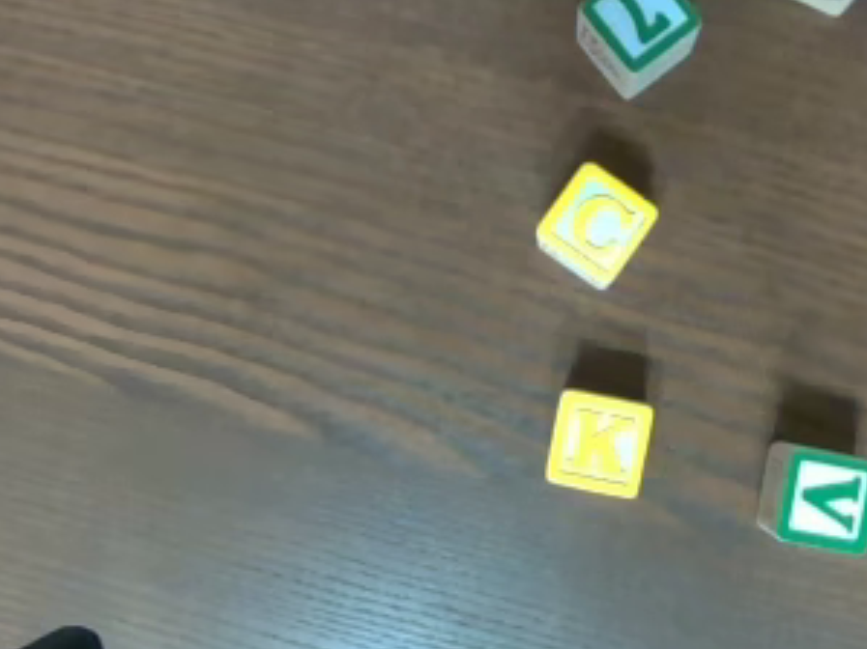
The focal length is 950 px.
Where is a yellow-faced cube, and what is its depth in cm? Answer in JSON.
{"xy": [598, 221], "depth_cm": 30.4}
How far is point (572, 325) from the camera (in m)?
0.334
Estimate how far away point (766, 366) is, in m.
0.334
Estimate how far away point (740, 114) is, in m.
0.336
